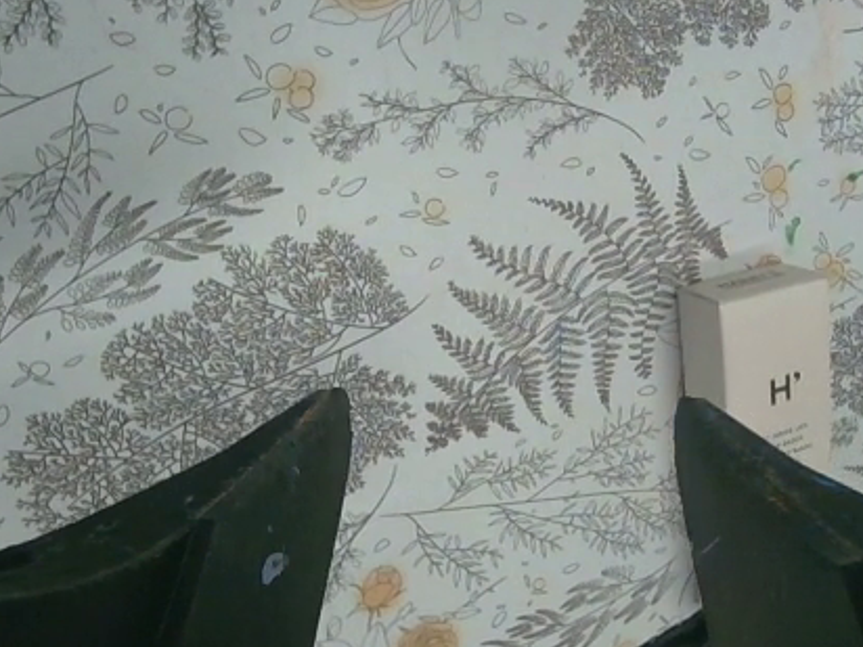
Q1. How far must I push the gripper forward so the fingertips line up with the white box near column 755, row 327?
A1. Approx. 131 millimeters.

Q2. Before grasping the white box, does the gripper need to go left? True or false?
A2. False.

